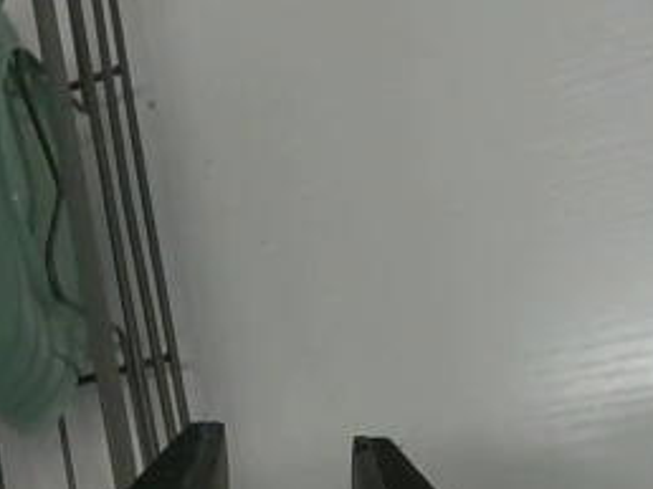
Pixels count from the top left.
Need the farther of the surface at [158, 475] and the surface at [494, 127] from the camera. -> surface at [494, 127]
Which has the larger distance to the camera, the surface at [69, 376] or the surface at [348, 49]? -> surface at [348, 49]
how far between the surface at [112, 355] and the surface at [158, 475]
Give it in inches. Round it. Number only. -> 8
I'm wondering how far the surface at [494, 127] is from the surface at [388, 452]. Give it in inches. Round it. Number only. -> 9
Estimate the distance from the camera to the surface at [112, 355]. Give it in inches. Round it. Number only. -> 12
